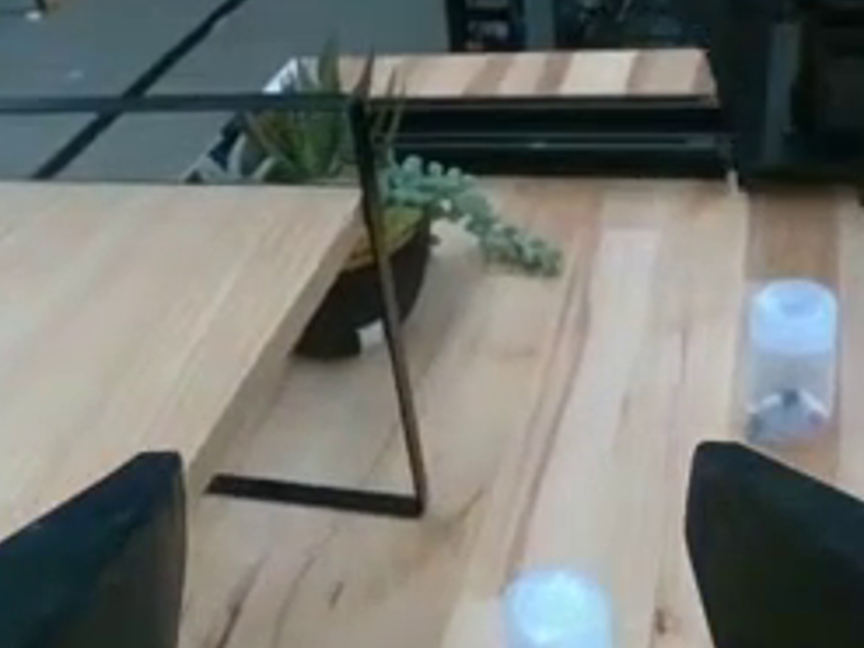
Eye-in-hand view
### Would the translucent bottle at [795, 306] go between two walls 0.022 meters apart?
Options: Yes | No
No

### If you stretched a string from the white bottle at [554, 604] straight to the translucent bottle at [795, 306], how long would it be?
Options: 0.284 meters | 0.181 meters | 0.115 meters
0.181 meters

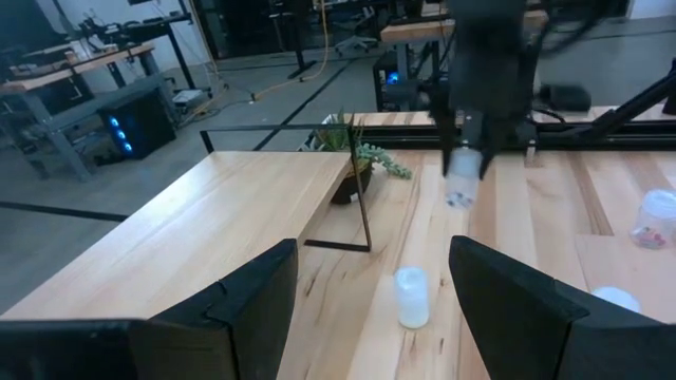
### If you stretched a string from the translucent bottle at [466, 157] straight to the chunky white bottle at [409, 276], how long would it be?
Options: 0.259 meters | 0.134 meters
0.134 meters

